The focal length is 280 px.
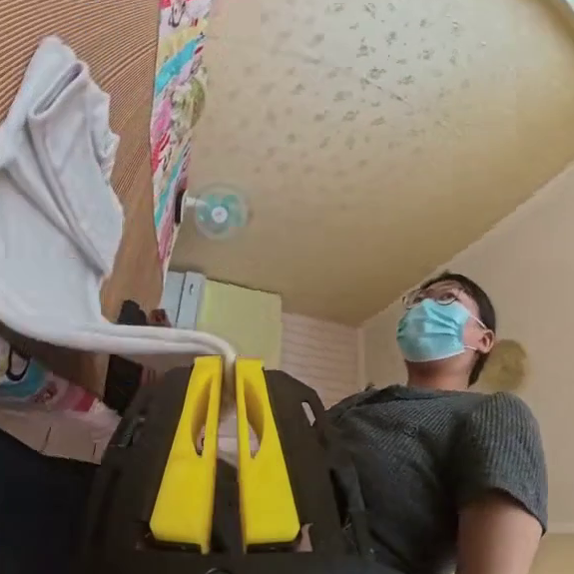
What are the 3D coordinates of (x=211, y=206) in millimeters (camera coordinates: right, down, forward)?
(-505, -583, 1922)

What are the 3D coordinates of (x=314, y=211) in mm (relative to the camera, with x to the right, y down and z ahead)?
(239, -629, 2347)

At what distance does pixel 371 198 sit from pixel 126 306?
6.483 ft

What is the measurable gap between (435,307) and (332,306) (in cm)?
285.1

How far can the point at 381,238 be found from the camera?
2.574 metres

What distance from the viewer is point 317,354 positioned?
3.527m

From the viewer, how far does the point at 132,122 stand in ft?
2.299

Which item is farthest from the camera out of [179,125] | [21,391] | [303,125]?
[303,125]

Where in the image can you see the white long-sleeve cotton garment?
(39, 214)

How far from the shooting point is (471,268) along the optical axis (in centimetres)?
240.7

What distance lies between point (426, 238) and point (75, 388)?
9.228 ft

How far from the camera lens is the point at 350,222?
2.439 meters

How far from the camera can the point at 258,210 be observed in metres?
2.310

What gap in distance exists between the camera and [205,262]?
2802mm

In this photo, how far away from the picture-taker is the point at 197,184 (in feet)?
6.702

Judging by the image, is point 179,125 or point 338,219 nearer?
point 179,125

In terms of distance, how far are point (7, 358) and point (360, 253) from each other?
274.2 cm

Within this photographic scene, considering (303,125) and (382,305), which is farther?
(382,305)
